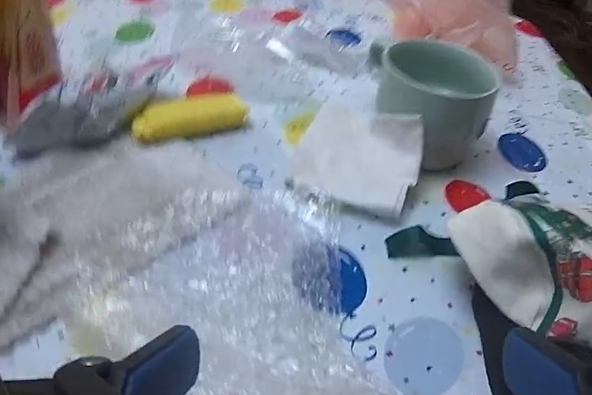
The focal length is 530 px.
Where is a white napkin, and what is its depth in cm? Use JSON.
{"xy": [361, 155], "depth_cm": 36.9}
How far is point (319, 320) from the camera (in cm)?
28.5
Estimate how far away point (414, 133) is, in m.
0.356
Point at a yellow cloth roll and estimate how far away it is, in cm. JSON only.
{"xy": [190, 119], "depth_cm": 37.1}
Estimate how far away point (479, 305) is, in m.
0.304
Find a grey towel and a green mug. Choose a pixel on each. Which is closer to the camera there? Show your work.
Grey towel: at (83, 215), depth ≈ 30.3 cm
Green mug: at (436, 101), depth ≈ 34.1 cm
Comparison: 30.3 < 34.1
Closer: grey towel
